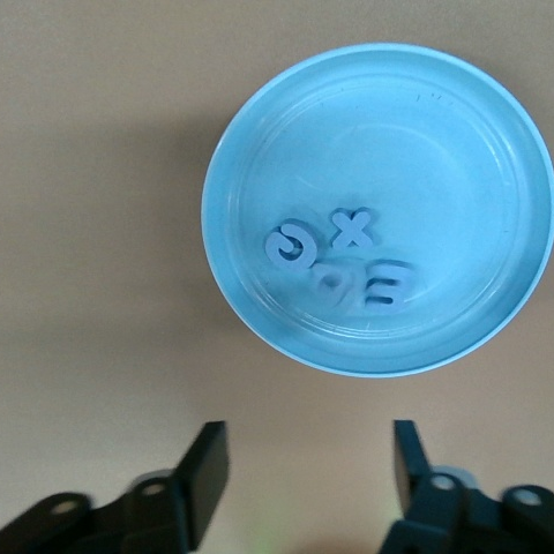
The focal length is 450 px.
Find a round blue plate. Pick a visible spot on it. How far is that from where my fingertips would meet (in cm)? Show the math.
Where the fingertips would meet: pixel (308, 441), depth ≈ 16.4 cm
Round blue plate: pixel (486, 139), depth ≈ 23.7 cm
Ahead = object depth − fingertip depth = 23.7 − 16.4 = 7.3 cm
Right of the fingertips ≈ 9.0 cm
Down from the fingertips ≈ -13.4 cm
Distance = √(ahead² + right² + down²) = √(7.3² + 9.0² + (-13.4)²) = 17.7 cm
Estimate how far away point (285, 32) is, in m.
0.226
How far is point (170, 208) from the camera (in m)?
0.272
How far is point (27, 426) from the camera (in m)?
0.365
